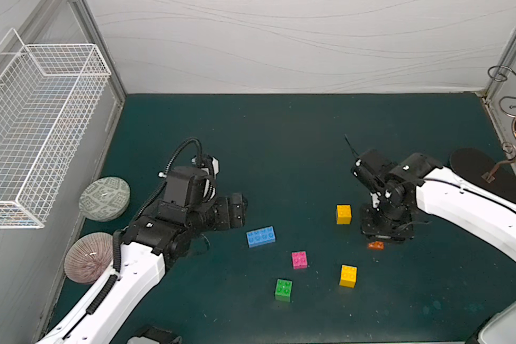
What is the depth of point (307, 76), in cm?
120.7
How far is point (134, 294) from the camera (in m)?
0.513
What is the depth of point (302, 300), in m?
0.842
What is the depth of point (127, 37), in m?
1.104
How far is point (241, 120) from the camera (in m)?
1.203
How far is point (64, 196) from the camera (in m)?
0.955
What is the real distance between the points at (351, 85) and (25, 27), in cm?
86.0
